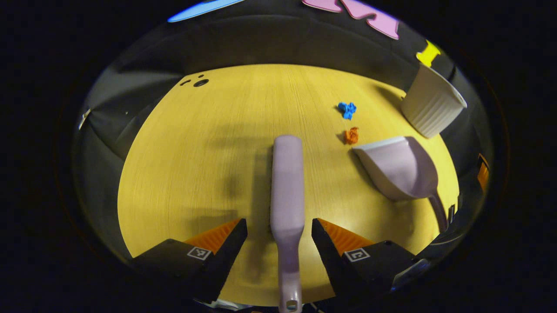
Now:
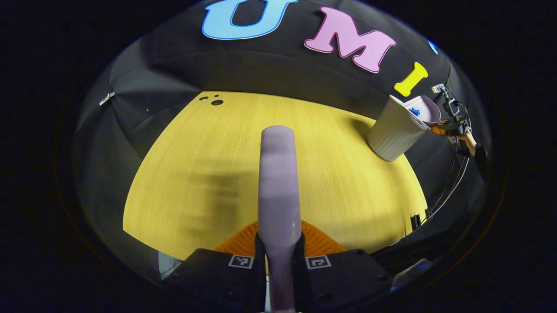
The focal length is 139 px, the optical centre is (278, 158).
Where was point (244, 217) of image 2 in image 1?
hidden
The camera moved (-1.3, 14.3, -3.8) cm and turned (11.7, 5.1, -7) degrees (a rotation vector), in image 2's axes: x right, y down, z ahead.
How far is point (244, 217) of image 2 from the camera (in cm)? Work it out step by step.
Same point in image 1: hidden, so can't triangulate
Estimated depth ≈ 24.4 cm
